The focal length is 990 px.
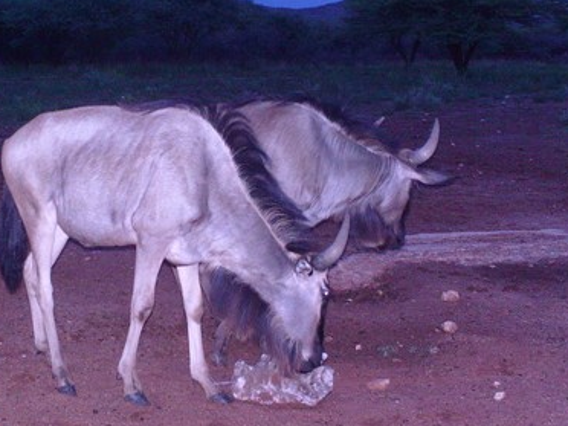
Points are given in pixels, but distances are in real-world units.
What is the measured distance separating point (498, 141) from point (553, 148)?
104 centimetres

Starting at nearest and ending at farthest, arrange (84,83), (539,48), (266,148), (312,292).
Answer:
(312,292), (266,148), (84,83), (539,48)

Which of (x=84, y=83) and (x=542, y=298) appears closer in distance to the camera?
(x=542, y=298)

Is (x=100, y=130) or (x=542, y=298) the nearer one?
(x=100, y=130)

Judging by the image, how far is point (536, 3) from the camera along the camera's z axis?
32.8 metres

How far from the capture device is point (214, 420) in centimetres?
564

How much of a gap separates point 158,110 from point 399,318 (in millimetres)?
2577

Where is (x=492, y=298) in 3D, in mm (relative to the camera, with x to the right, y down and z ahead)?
(1657, 682, 8040)

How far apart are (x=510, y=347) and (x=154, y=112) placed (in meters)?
2.89

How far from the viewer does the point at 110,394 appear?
6024 millimetres

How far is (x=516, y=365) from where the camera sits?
6.59 m

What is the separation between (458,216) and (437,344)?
4.39 metres

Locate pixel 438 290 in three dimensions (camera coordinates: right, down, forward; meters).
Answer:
(1.25, 0.63, 8.12)

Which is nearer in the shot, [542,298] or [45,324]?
[45,324]

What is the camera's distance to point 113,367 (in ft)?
21.4

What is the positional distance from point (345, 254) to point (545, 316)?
1.89m

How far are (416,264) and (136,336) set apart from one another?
11.3ft

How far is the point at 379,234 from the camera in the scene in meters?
7.91

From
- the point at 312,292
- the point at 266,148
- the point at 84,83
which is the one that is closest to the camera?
the point at 312,292

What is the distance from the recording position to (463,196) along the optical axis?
12247mm

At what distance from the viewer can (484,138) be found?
1671 centimetres

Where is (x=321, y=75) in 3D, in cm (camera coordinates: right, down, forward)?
(125, -462, 3357)

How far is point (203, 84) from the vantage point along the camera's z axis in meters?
29.8
